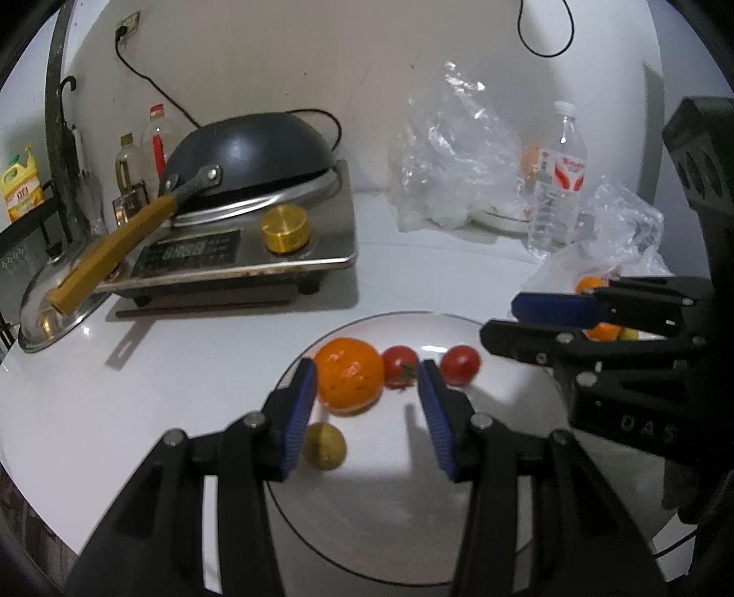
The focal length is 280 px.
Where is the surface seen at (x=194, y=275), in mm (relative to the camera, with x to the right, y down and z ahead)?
(-145, -18, 208)

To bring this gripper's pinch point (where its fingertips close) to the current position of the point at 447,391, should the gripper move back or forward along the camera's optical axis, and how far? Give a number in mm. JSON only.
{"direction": "back", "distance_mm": 36}

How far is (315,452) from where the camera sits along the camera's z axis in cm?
12.7

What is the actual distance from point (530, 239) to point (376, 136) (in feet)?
1.286

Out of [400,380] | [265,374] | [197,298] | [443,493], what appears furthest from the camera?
[197,298]

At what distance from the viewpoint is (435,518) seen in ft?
0.357

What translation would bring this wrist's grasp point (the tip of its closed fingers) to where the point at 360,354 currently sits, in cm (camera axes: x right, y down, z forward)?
(-0.2, -0.2, 2.6)

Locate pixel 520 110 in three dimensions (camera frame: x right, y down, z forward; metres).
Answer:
(0.367, -0.438, 0.478)

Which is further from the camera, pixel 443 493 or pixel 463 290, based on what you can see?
pixel 463 290

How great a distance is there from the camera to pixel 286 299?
0.274m

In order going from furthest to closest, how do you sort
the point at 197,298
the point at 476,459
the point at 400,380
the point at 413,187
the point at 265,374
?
the point at 413,187
the point at 197,298
the point at 265,374
the point at 400,380
the point at 476,459

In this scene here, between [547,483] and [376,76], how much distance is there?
657 mm

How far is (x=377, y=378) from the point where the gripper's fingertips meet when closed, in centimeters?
2.9

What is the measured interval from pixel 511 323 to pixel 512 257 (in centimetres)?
27.1

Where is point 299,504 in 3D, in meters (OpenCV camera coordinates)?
(-0.031, 0.100, 0.106)

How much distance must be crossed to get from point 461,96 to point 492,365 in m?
0.305

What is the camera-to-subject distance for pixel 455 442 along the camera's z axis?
0.231 ft

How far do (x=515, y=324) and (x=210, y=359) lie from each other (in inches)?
8.92

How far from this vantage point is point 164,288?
23.2cm

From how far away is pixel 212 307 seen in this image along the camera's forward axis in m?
0.270

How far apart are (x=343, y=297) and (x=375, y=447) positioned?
0.162 metres

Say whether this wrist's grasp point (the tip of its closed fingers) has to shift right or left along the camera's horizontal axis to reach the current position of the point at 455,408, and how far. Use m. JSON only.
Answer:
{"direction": "right", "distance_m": 0.030}

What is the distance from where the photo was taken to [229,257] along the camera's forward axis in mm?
218

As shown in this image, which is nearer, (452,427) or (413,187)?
(452,427)

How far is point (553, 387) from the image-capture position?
141mm

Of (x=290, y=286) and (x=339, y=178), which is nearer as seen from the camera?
(x=290, y=286)

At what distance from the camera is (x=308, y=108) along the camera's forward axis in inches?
19.50
